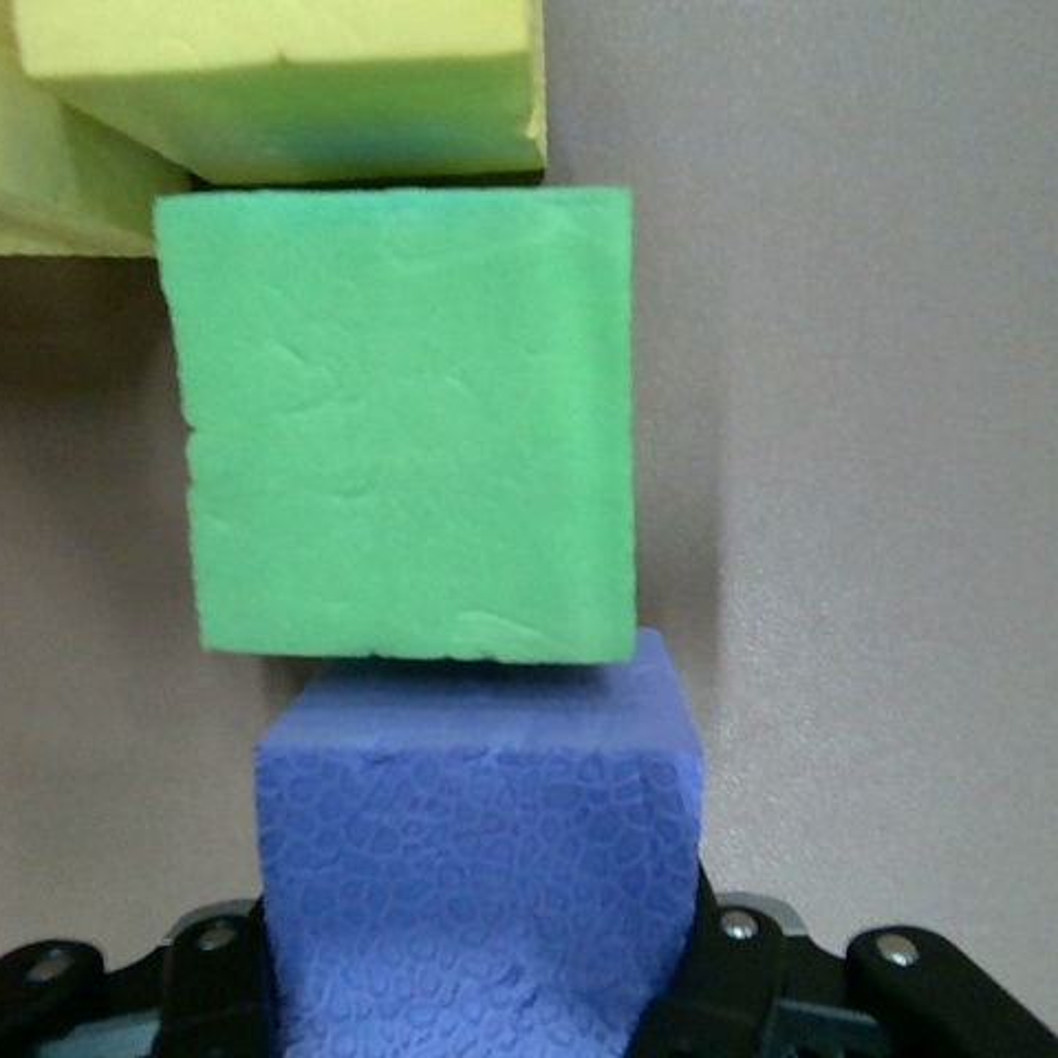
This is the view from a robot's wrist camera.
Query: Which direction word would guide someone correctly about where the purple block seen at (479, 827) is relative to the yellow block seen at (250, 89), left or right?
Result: Right.
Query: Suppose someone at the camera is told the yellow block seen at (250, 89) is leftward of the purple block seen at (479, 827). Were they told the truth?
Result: Yes.
